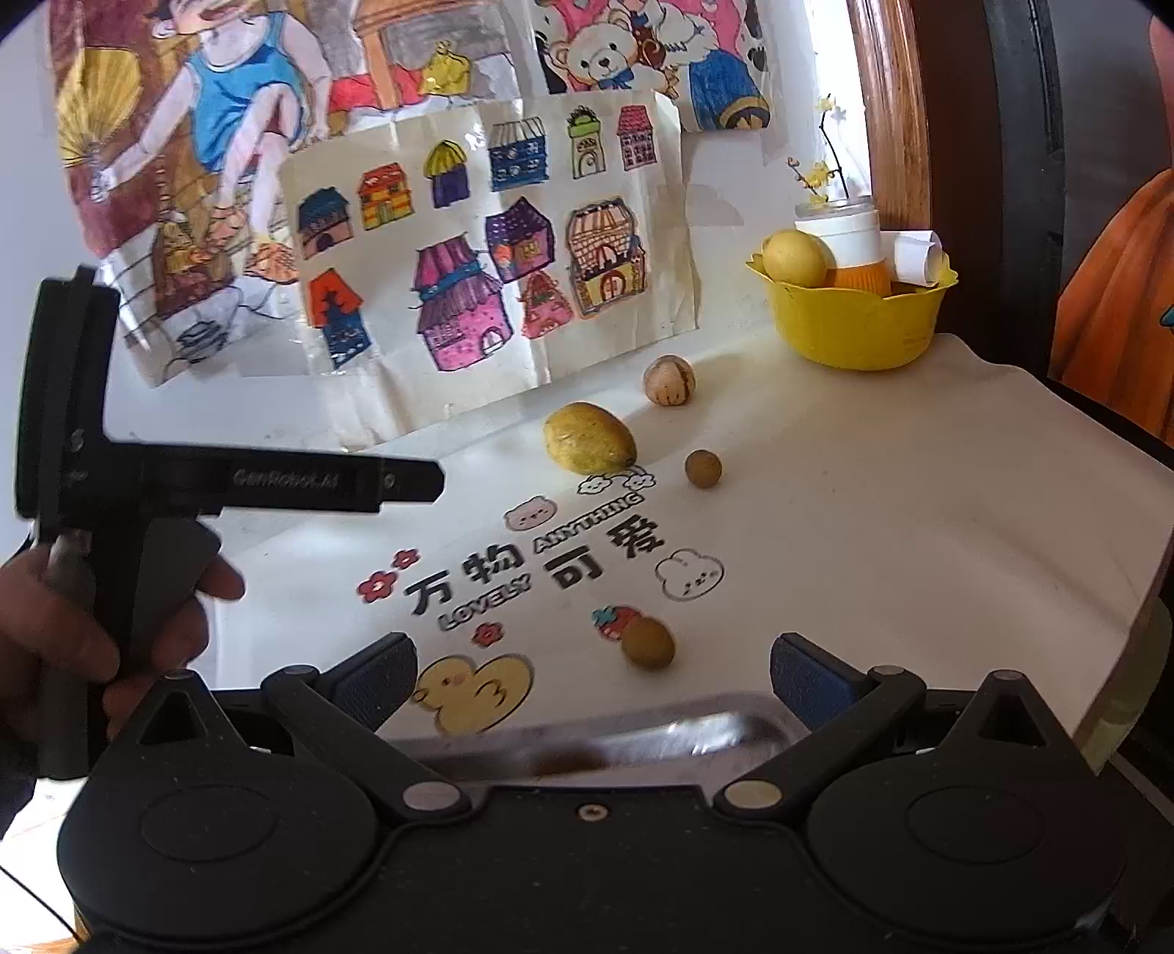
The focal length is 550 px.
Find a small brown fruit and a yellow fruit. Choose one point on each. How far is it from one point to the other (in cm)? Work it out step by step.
Small brown fruit: pixel (670, 382), depth: about 47.2 cm
Yellow fruit: pixel (585, 439), depth: about 39.9 cm
Difference in the image plane: about 9.5 cm
Depth difference = 47.2 - 39.9 = 7.3 cm
Distance = sqrt(difference in the image plane^2 + depth difference^2) = sqrt(9.5^2 + 7.3^2) = 12.0 cm
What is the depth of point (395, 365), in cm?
43.1
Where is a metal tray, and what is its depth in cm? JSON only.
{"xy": [711, 740], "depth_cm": 22.7}
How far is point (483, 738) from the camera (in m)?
0.24
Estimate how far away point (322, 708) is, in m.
0.07
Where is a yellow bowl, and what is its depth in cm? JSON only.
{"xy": [850, 329], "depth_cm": 42.8}
